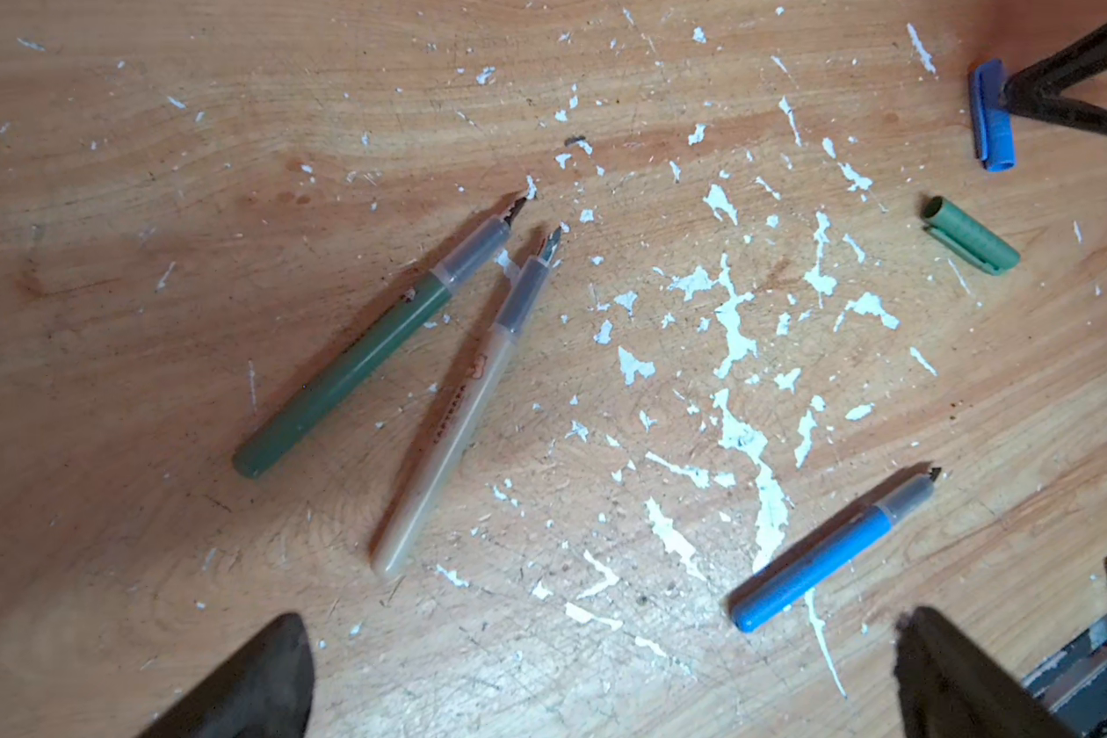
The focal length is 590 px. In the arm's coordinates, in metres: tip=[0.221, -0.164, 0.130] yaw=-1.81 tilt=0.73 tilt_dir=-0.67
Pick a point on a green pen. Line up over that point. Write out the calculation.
Green pen: at (378, 346)
Going straight down, the gripper lands at: (469, 527)
Gap right in the image: about -0.033 m
Gap up in the image: about 0.056 m
Image right, in the arm's axes = (cos(yaw), sin(yaw)) = (cos(-1.81), sin(-1.81)) = (-0.237, -0.972)
Image up, in the arm's axes = (-sin(yaw), cos(yaw)) = (0.972, -0.237)
Move = gap right * image right + gap up * image up = -0.033 * (-0.237, -0.972) + 0.056 * (0.972, -0.237) = (0.062, 0.019) m
Target = tip + move = (0.221, -0.164) + (0.062, 0.019) = (0.283, -0.145) m
Distance to move = sqrt(0.062^2 + 0.019^2) = 0.065 m
Lined up already (within 0.02 m)? 0.065 >= 0.02, so no
